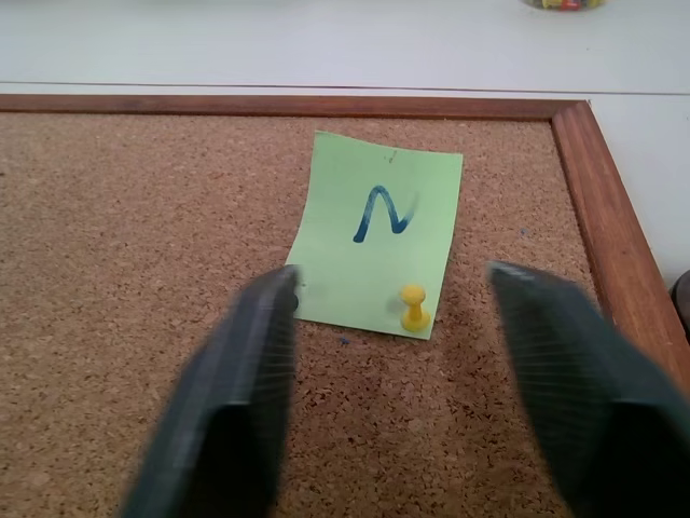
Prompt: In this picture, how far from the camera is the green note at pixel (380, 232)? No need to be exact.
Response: 15 centimeters

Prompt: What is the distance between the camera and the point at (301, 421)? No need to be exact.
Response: 11 centimeters

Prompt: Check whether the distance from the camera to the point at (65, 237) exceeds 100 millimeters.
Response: yes

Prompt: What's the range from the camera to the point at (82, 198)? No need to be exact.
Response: 18 centimeters

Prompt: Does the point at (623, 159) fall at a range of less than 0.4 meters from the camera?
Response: yes

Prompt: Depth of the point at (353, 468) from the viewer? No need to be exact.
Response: 10 centimeters

